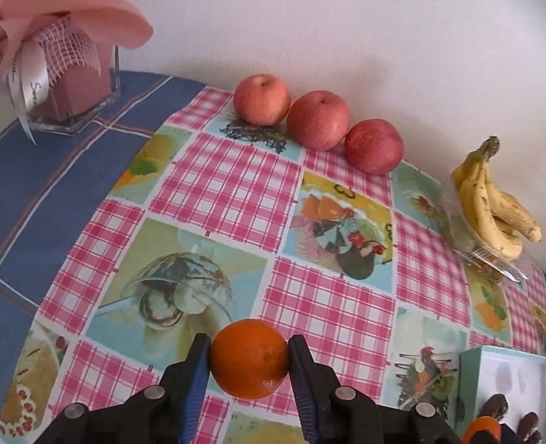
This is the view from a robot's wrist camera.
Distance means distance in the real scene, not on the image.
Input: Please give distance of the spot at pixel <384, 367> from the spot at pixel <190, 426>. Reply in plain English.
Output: Straight-line distance, the spot at pixel <384, 367> to the spot at pixel <190, 426>: 20.2 cm.
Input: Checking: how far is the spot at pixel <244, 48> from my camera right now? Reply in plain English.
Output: The spot at pixel <244, 48> appears at a camera distance of 34.7 cm.
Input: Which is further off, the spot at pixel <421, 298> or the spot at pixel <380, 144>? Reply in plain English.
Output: Ranking the spot at pixel <421, 298> and the spot at pixel <380, 144> by depth, the farther comes out as the spot at pixel <380, 144>.
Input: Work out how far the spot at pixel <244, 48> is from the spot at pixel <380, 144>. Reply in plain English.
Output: The direct distance between the spot at pixel <244, 48> and the spot at pixel <380, 144> works out to 23.6 cm.
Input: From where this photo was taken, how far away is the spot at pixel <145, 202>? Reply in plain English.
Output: The distance between the camera and the spot at pixel <145, 202> comes out to 23.4 cm.
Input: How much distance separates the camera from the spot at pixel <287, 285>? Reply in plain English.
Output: The range from the camera to the spot at pixel <287, 285> is 22.2 cm.
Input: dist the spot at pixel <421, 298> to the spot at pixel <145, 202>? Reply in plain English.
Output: The distance from the spot at pixel <421, 298> to the spot at pixel <145, 202> is 29.2 cm.
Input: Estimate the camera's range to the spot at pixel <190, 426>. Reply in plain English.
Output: The distance between the camera and the spot at pixel <190, 426> comes out to 5.8 cm.
